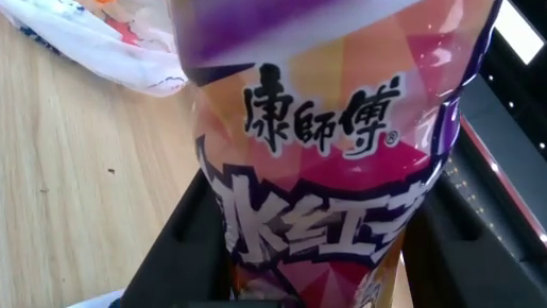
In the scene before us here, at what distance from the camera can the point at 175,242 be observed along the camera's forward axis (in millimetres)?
80

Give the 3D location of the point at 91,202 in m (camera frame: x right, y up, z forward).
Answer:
(-0.130, -0.035, 0.258)

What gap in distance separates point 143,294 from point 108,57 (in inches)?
11.27

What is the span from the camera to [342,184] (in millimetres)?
67

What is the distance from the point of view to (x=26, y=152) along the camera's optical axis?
0.760 feet

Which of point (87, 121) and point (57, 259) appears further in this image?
point (87, 121)

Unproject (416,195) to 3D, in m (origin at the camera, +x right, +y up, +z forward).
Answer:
(0.030, -0.009, 0.072)

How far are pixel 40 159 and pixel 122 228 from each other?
0.243ft

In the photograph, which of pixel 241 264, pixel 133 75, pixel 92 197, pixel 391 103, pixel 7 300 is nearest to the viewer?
pixel 391 103

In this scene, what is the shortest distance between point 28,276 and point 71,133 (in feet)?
0.393

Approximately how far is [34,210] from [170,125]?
231 millimetres

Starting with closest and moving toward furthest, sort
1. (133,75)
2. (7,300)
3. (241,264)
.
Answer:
1. (241,264)
2. (7,300)
3. (133,75)

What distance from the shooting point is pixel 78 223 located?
238mm

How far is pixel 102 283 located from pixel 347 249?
0.207 metres

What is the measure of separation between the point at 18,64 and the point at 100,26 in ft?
0.211

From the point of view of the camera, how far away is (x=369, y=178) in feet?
0.218

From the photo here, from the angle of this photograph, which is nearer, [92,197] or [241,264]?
[241,264]

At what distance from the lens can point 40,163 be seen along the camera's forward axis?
23.7cm

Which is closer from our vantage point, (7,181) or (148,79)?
(7,181)

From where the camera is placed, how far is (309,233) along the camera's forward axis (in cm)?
7.4

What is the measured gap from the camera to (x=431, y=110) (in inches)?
2.42

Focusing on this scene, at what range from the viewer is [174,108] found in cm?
46.7

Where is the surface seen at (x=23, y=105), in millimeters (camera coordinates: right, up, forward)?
(-173, 34, 249)
